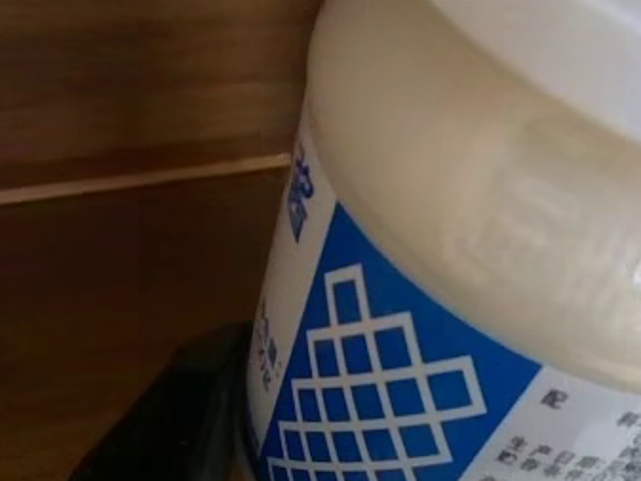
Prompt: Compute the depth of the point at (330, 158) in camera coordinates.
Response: 64 mm

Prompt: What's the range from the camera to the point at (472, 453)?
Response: 65 mm

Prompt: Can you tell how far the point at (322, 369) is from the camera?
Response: 72 mm

